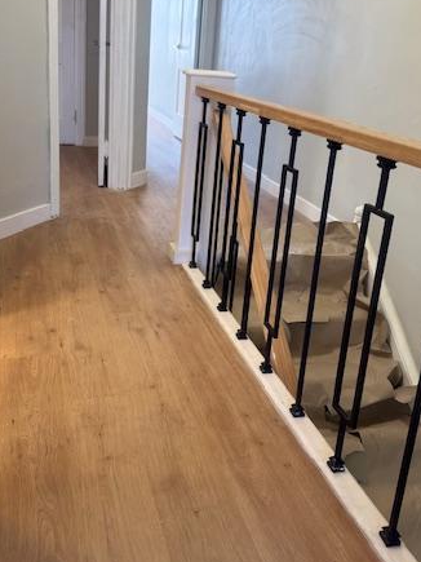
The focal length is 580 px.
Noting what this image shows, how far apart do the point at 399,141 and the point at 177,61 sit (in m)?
5.42

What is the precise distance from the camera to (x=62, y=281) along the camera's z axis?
2.54 meters

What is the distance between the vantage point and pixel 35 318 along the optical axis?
86.7 inches

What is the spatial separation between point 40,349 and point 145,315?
17.5 inches

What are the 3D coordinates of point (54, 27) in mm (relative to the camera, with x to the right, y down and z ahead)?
(-833, -1352, 2970)

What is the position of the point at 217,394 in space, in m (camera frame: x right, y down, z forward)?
(0.02, 0.35, 1.83)

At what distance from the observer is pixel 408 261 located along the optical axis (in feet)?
8.70

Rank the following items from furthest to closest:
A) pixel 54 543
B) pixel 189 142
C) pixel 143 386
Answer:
pixel 189 142 → pixel 143 386 → pixel 54 543

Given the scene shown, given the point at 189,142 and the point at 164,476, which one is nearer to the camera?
the point at 164,476

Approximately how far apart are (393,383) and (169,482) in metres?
1.46

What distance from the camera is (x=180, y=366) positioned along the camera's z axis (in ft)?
6.43

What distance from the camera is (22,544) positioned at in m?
1.26

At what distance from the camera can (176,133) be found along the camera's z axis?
6.18m

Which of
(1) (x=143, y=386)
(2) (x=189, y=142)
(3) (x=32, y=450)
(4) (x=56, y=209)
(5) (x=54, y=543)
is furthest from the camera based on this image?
(4) (x=56, y=209)

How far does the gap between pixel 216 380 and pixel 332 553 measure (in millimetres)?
688

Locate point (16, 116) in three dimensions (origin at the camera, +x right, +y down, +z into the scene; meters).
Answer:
(-0.99, -0.83, 2.85)

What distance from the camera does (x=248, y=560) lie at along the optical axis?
4.21 ft

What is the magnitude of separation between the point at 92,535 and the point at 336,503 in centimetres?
58

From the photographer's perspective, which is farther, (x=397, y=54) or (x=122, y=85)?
(x=122, y=85)

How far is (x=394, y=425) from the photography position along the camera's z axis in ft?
8.27

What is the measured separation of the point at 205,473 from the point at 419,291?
1.50 meters

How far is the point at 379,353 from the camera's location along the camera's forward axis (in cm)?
270
